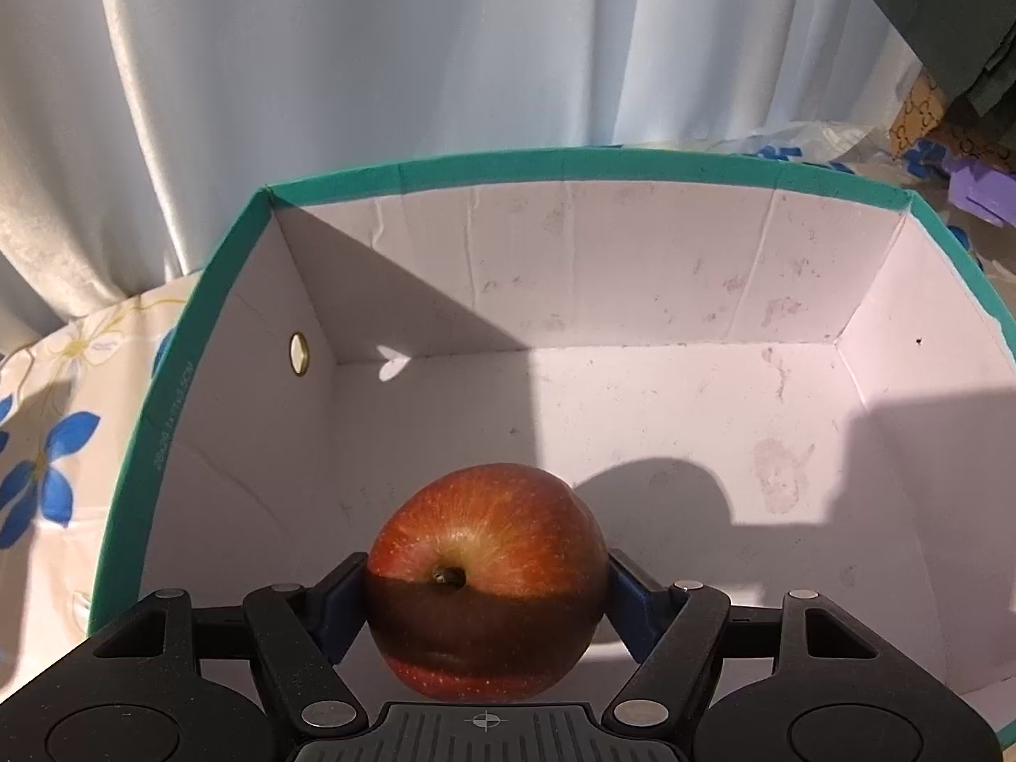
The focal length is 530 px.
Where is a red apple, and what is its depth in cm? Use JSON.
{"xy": [488, 573], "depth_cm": 11.1}
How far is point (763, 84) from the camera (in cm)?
33.3
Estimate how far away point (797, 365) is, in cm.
24.1
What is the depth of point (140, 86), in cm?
19.8
